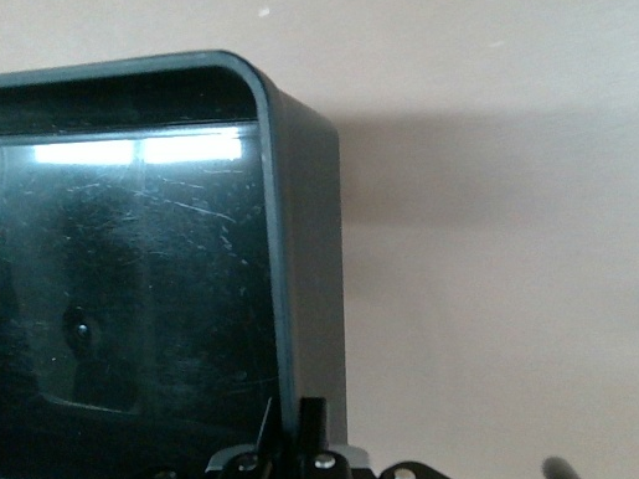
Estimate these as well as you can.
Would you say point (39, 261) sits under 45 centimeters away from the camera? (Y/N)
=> Y
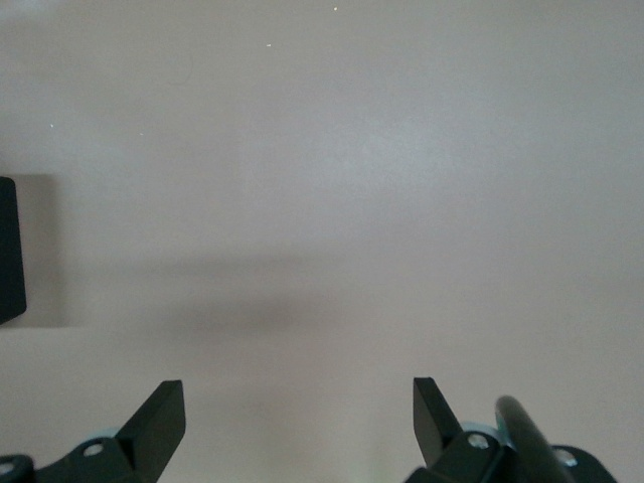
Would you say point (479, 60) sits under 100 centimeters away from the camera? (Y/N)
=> Y
